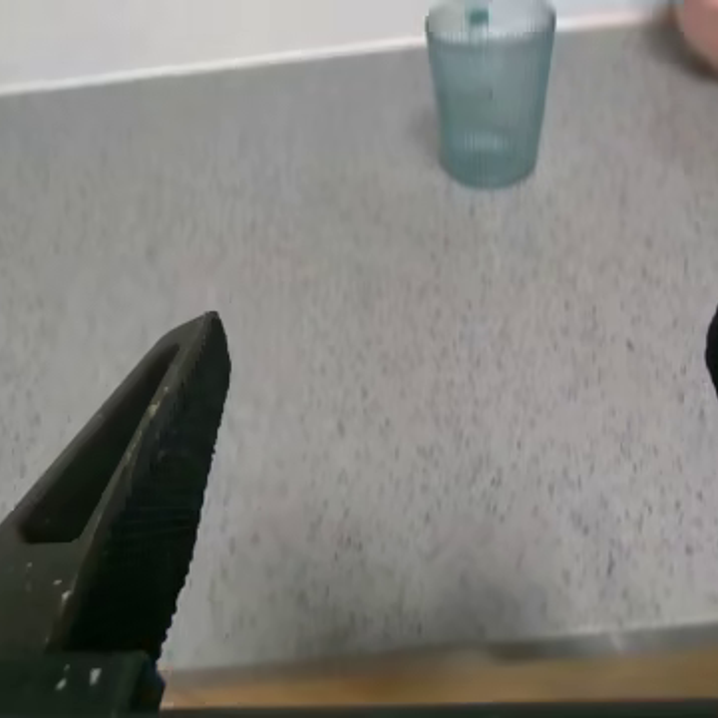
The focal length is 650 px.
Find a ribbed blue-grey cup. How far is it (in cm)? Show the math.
Pixel: (465, 62)
Opposite edges: (435, 93), (545, 93)
Size in the image = 545 - 435 = 110 px
Actual size ≈ 7.2 cm
Distance from the camera = focal length * actual size / size in the image = 650 * 7.2 / 110 = 42.5 cm
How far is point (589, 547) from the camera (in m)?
0.302
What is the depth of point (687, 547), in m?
0.298
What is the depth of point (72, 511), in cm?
8.0
